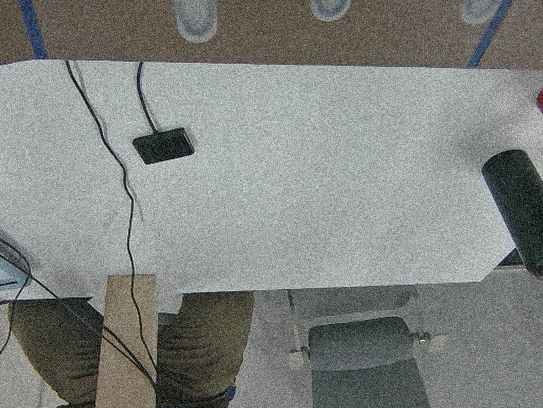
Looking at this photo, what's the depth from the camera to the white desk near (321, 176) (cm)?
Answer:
The scene depth at the white desk near (321, 176) is 77.2cm.
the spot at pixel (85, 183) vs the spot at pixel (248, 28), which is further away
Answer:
Of the two, the spot at pixel (85, 183) and the spot at pixel (248, 28), the farther is the spot at pixel (85, 183).
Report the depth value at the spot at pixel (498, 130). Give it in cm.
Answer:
The depth of the spot at pixel (498, 130) is 72.8cm.
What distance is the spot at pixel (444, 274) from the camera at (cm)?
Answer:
The distance between the lens and the spot at pixel (444, 274) is 111.7cm.
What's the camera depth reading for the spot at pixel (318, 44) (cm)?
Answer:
The camera is separated from the spot at pixel (318, 44) by 43.9cm.
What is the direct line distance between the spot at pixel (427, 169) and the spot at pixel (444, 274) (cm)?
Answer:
Taking depth into account, the spot at pixel (427, 169) and the spot at pixel (444, 274) are 41.3cm apart.
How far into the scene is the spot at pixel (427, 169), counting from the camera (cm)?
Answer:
From where the picture was taken, the spot at pixel (427, 169) is about 78.9cm away.
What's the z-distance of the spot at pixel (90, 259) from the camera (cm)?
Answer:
The distance from the camera to the spot at pixel (90, 259) is 90.1cm.
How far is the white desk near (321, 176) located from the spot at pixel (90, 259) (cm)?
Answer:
The segment joining the white desk near (321, 176) and the spot at pixel (90, 259) has a length of 45.7cm.
